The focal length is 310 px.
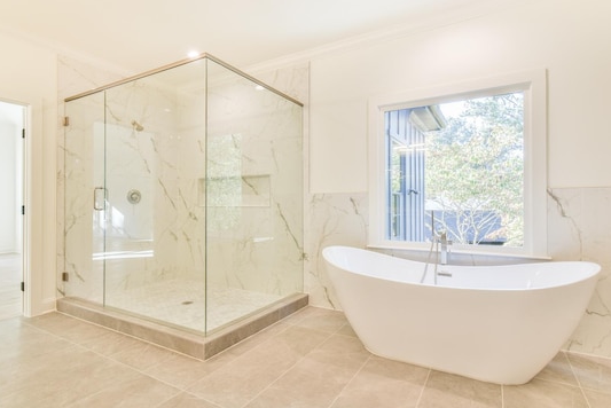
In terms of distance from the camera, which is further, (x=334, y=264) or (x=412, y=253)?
(x=412, y=253)

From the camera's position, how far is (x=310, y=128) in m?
3.06

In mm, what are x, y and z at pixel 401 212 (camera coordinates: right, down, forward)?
(855, 76, 2778)

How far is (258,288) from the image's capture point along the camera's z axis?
3.08 m

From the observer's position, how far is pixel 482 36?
2.35 metres

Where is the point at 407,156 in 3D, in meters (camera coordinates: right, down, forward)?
(0.90, -0.42, 2.76)

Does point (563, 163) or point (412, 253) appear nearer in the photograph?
point (563, 163)

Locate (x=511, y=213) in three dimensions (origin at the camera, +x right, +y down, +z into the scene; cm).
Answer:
(154, 7, 234)

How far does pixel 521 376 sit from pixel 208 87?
2.78 metres

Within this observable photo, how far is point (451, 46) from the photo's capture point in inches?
96.3

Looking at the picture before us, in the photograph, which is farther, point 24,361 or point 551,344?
point 24,361

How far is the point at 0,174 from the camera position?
19.6 ft

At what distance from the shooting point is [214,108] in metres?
2.72

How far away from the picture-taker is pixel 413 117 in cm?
274

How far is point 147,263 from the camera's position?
11.5 ft

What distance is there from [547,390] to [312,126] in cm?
254

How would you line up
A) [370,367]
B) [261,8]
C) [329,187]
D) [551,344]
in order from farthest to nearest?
[329,187] → [261,8] → [370,367] → [551,344]

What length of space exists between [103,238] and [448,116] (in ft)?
11.2

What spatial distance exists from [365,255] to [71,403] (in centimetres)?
200

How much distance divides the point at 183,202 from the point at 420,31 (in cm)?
283

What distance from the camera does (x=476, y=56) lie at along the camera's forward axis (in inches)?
93.2

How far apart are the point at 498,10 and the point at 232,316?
9.94 feet

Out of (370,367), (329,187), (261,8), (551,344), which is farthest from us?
(329,187)
